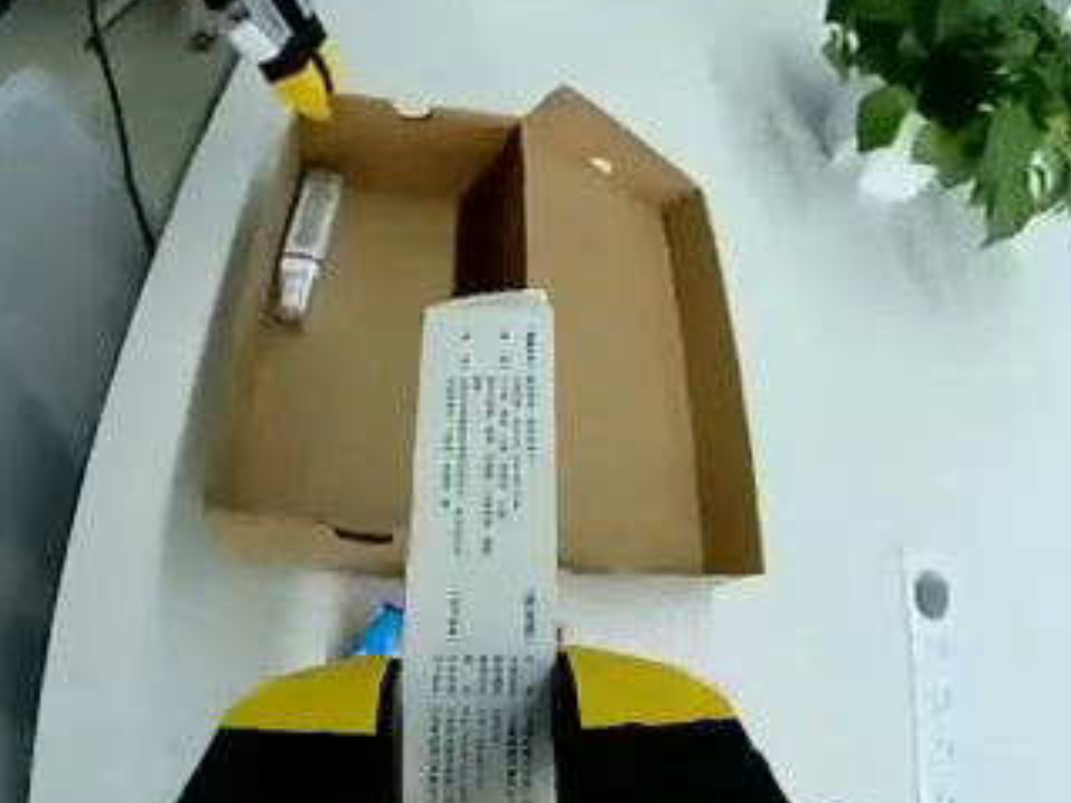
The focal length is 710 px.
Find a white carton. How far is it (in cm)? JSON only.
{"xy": [478, 794], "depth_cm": 10.1}
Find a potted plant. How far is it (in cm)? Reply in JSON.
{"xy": [978, 72], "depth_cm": 47.0}
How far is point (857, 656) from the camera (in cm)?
40.4
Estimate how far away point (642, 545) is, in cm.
37.5
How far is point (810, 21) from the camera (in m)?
0.876
